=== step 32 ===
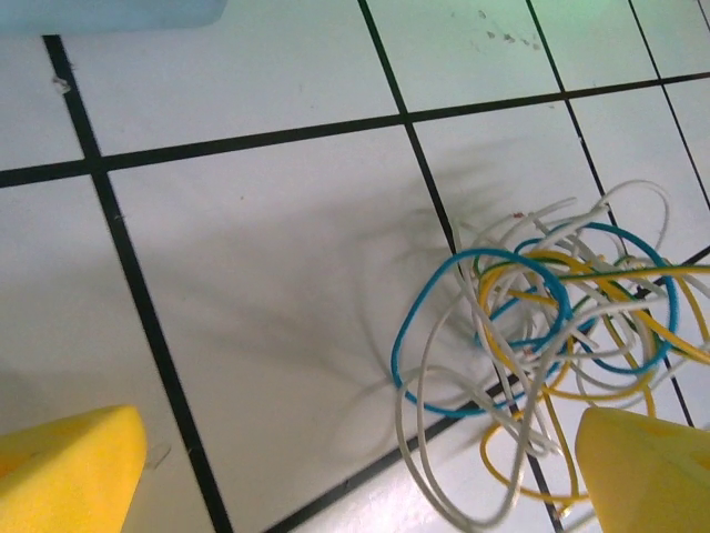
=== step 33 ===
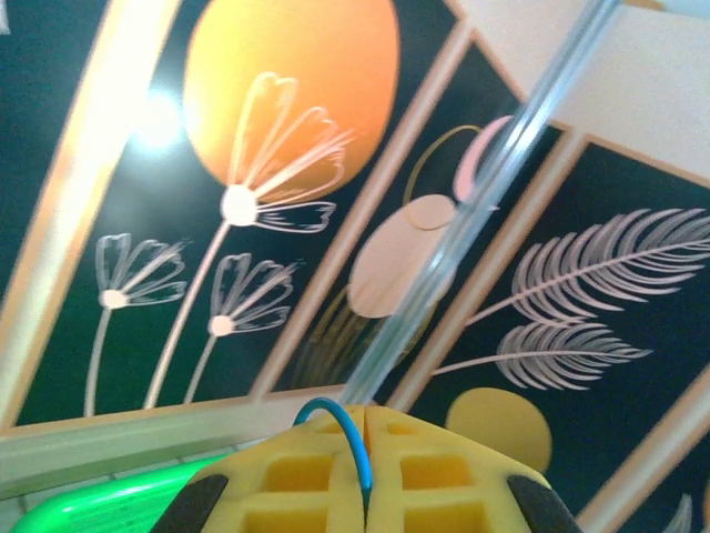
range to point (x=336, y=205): 58 cm
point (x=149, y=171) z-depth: 40 cm
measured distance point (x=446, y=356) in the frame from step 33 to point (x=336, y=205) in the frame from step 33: 39 cm
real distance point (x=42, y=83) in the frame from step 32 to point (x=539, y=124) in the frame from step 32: 18 cm
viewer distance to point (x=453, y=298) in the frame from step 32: 15 cm
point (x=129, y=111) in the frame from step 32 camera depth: 11 cm
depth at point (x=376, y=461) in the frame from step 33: 7 cm
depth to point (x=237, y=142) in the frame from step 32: 12 cm
